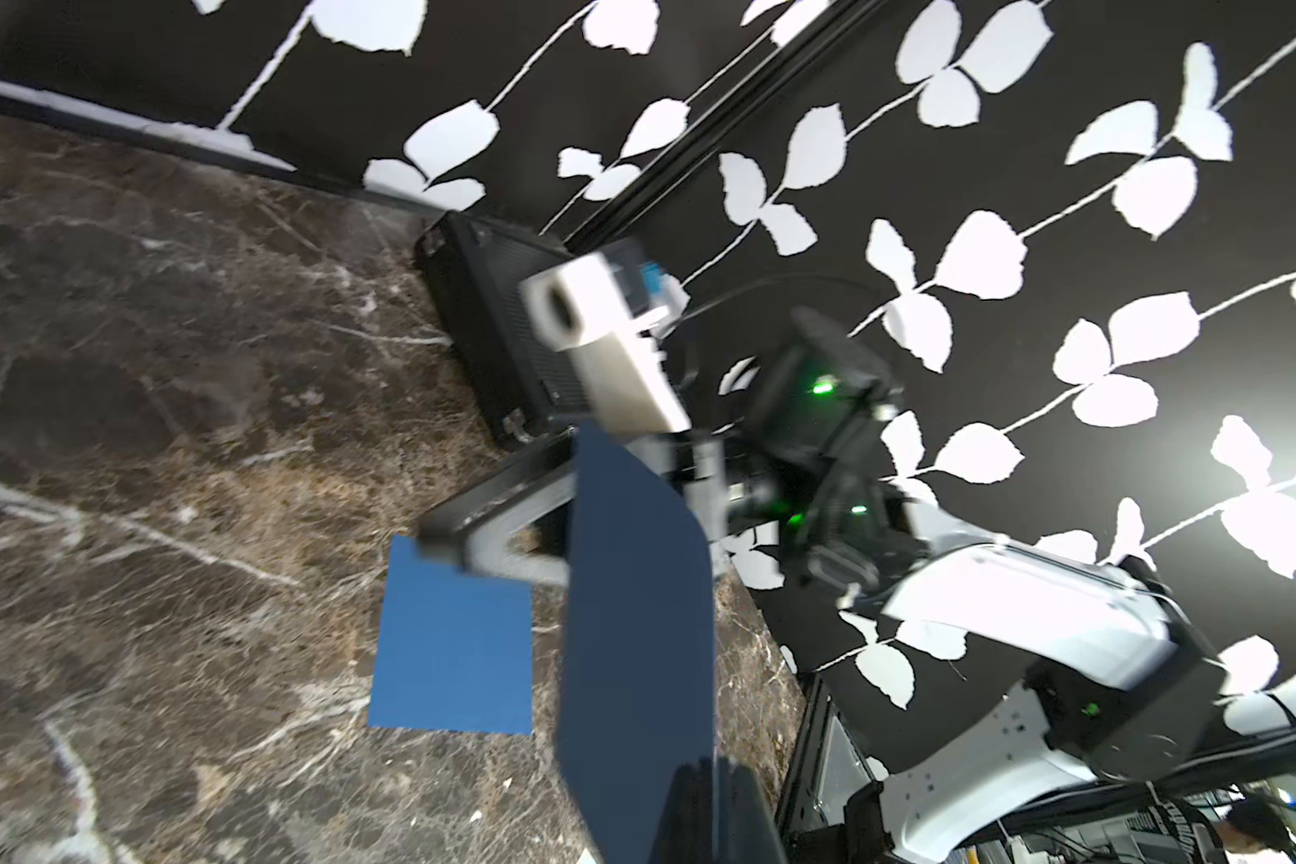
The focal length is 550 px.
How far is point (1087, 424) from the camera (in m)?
0.699
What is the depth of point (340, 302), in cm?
42.4
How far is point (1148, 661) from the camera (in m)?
0.325
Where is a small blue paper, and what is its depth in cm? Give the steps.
Pixel: (451, 681)
Edges: (380, 630), (530, 641)
Apparent span = sqrt((530 - 380)^2 + (641 - 630)^2) = 150 px
Real span ≈ 11.0 cm
Distance = focal length * real span / apparent span = 550 * 11.0 / 150 = 40.3 cm
